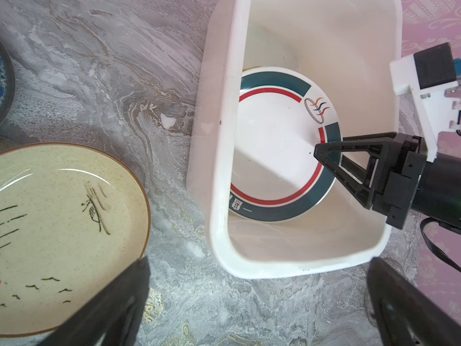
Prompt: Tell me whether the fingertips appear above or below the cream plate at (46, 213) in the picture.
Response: The fingertips appear below the cream plate at (46, 213) in the picture.

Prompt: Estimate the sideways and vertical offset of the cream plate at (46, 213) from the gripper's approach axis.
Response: Shift 230 millimetres left and 87 millimetres down.

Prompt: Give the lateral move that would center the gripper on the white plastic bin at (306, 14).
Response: Approximately 79 millimetres right.

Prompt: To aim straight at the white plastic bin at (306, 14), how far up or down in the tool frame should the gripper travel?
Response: 97 millimetres up.

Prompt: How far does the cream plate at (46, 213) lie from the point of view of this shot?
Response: Roughly 245 millimetres from the viewpoint.

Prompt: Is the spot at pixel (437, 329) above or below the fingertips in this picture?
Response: In the picture, the spot at pixel (437, 329) is below the fingertips.

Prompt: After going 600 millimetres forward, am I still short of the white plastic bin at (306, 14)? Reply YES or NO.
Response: NO

